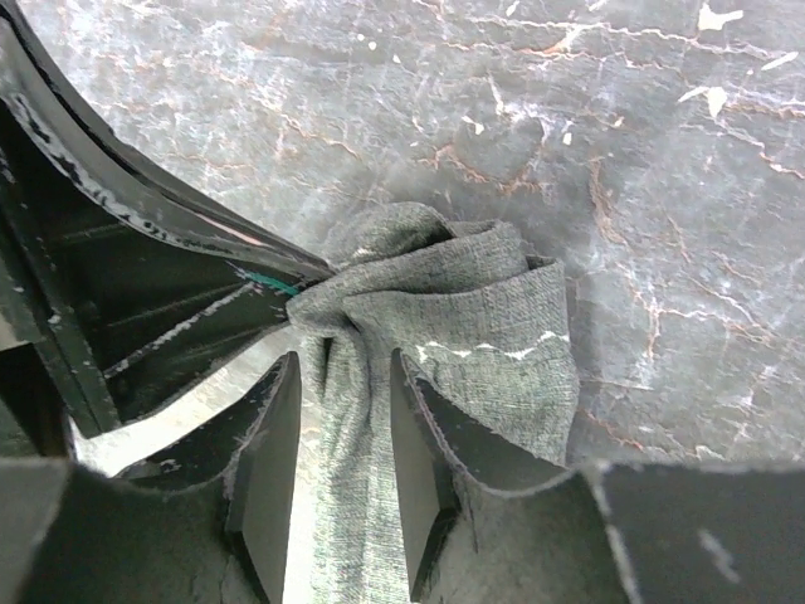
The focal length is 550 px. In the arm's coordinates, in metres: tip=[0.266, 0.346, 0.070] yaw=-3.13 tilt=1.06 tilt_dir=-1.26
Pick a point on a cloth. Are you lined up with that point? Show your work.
Cloth: pixel (440, 292)
Where the gripper would land if it went straight down: (423, 363)
Offset right in the image ≈ 0.020 m
Offset up in the image ≈ 0.022 m
Image right, in the arm's axes = (cos(yaw), sin(yaw)) = (cos(-3.13), sin(-3.13)) = (-1.000, -0.012)
Image up, in the arm's axes = (-sin(yaw), cos(yaw)) = (0.012, -1.000)
Move = offset right × image right + offset up × image up = 0.020 × (-1.000, -0.012) + 0.022 × (0.012, -1.000) = (-0.020, -0.022) m
Target = tip + move = (0.266, 0.346) + (-0.020, -0.022) = (0.246, 0.324) m
Length of the move = √((-0.020)² + (-0.022)²) = 0.030 m
Lined up (within 0.02 m)? 0.030 ≥ 0.02, so no
